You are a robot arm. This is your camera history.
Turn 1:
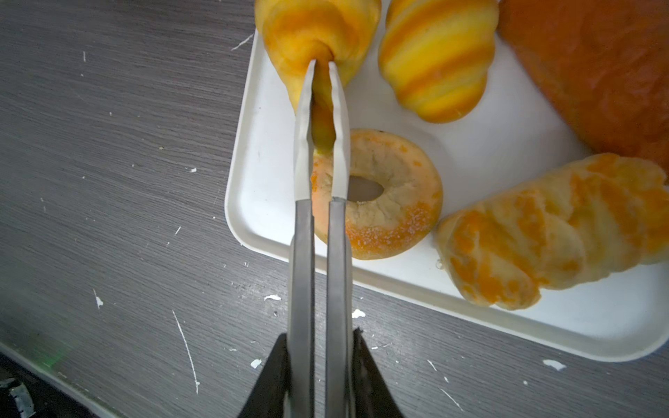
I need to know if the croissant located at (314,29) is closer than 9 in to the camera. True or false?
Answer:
true
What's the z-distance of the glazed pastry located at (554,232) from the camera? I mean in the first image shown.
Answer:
about 4.7 in
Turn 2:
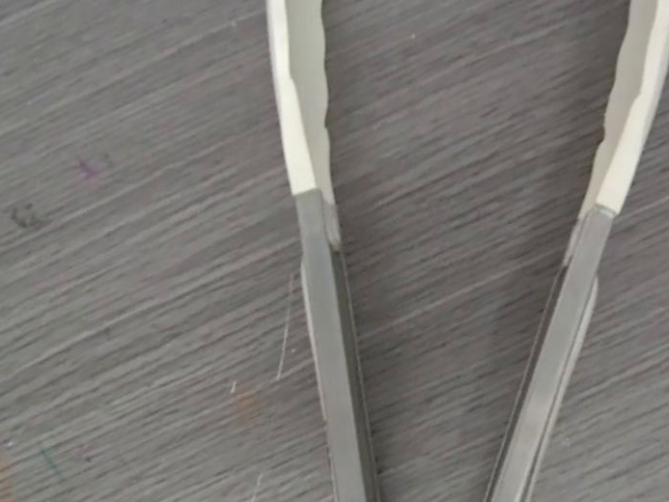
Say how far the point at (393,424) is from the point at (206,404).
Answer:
about 2.1 in
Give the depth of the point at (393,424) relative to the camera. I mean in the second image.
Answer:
about 6.9 in
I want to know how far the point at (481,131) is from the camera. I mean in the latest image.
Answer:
about 7.5 in
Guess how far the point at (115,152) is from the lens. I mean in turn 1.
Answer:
about 9.6 in
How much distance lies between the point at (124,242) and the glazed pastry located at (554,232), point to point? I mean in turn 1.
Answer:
about 13.7 in
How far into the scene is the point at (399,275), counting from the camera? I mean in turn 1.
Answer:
about 7.2 in
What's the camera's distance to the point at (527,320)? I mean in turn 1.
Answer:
about 6.4 in
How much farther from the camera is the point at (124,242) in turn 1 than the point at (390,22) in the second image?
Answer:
1.7 in
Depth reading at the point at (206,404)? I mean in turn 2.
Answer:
about 7.3 in
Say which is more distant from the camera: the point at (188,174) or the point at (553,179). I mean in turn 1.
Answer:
the point at (188,174)
